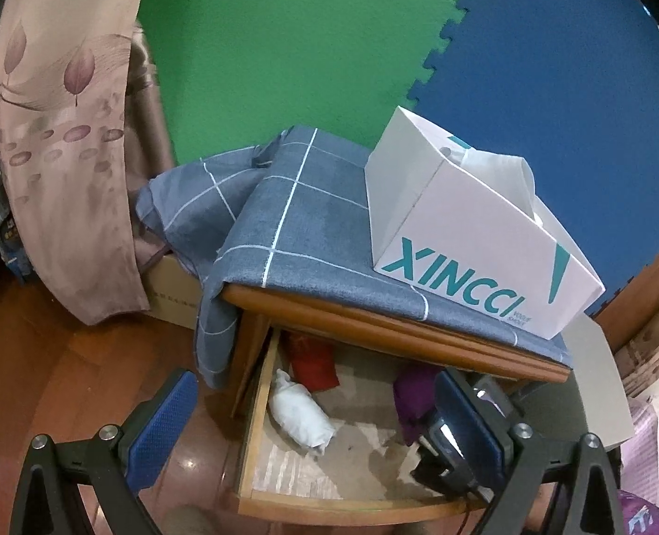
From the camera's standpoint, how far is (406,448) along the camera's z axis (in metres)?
0.363

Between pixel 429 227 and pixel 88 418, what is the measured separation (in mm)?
685

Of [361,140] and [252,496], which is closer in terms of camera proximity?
[252,496]

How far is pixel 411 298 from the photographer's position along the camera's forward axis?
0.223 meters

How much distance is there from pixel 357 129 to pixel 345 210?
30.5 cm

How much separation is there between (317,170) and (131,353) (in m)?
0.563

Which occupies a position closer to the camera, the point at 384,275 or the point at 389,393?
the point at 384,275

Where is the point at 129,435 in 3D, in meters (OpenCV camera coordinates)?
(-0.056, 0.047, 0.056)

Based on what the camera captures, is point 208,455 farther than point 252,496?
Yes

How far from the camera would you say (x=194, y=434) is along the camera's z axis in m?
0.464

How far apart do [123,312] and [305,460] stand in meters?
0.503

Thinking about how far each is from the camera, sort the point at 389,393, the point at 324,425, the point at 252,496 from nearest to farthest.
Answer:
the point at 252,496 < the point at 324,425 < the point at 389,393

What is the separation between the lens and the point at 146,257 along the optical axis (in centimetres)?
45.8

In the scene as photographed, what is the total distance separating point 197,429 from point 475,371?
0.526 m

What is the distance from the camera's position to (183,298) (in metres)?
0.542

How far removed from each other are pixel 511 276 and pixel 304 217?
8.05 inches

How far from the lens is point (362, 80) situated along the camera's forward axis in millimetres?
451

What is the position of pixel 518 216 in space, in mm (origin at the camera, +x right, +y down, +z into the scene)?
(152, -43, 193)

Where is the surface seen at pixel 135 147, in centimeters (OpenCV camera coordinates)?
(-41.0, -26.6, 47.3)

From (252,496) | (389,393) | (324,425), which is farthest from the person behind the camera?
(389,393)

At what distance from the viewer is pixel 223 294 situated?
0.653 feet

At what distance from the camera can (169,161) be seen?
504 millimetres

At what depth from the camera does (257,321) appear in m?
0.266
